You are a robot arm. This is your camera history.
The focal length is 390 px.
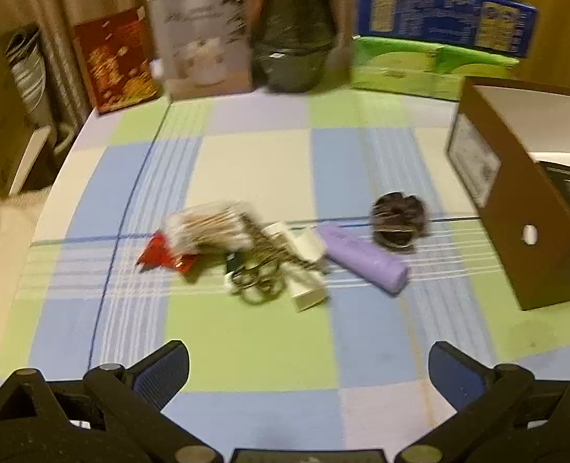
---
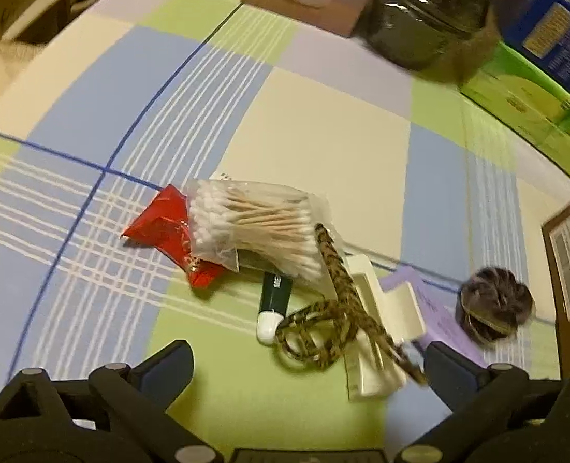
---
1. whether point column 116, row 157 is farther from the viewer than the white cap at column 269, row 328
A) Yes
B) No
A
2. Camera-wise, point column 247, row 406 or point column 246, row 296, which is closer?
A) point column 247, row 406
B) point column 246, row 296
A
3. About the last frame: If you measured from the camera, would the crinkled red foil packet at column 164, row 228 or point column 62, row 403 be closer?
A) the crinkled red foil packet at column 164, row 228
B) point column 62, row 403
B
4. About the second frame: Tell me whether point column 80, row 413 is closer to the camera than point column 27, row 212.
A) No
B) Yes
B
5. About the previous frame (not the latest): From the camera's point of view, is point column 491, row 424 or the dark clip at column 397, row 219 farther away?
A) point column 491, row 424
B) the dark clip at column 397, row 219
B
